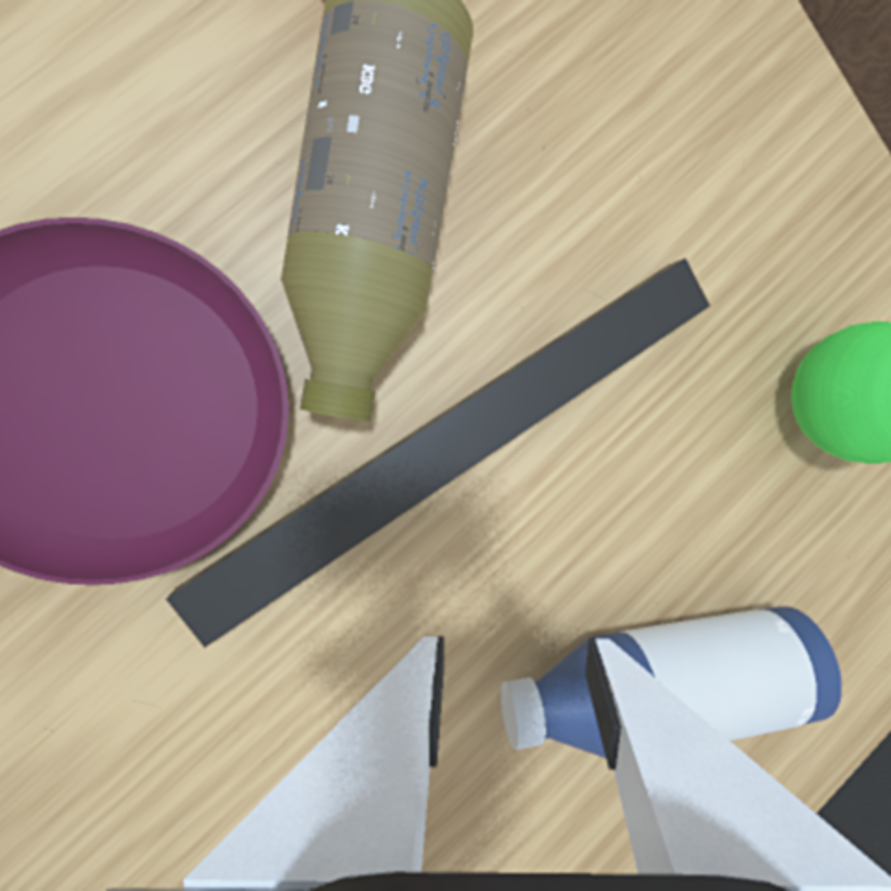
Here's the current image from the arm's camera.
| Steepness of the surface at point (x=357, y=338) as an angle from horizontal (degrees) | 30 |
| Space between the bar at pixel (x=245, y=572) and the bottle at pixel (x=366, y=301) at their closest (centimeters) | 2.0 |
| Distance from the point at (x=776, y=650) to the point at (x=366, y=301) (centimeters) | 25.2 |
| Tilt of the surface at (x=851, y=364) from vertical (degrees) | 26 |
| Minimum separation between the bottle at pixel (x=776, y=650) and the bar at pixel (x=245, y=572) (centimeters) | 9.5 |
